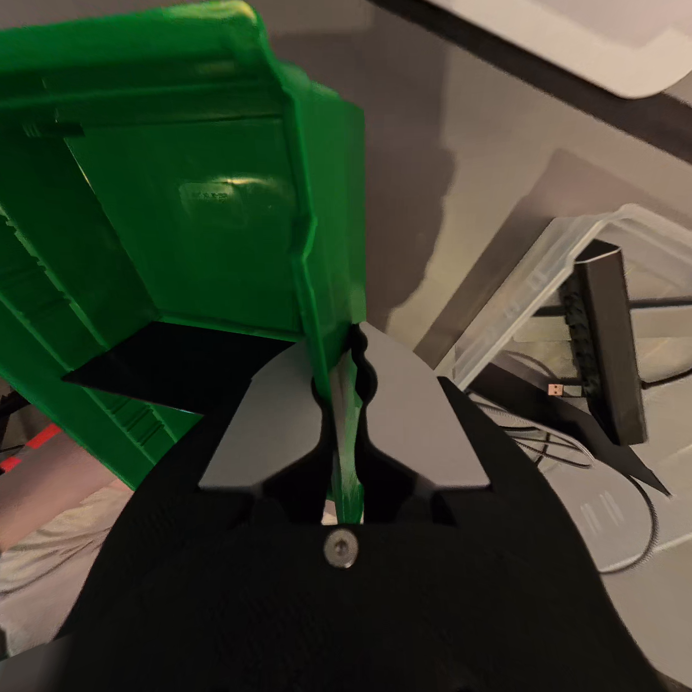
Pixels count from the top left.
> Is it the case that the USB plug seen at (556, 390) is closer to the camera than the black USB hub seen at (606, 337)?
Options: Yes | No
No
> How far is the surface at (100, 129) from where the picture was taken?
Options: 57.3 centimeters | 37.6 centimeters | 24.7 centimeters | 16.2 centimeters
16.2 centimeters
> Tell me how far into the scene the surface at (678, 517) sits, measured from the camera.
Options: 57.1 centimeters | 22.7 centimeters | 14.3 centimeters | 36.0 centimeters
22.7 centimeters
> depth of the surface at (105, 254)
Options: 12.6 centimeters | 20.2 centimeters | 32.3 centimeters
20.2 centimeters
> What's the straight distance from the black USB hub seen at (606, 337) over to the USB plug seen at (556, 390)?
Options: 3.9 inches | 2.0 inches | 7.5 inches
3.9 inches
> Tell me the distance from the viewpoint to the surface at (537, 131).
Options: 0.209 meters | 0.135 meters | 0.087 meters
0.209 meters
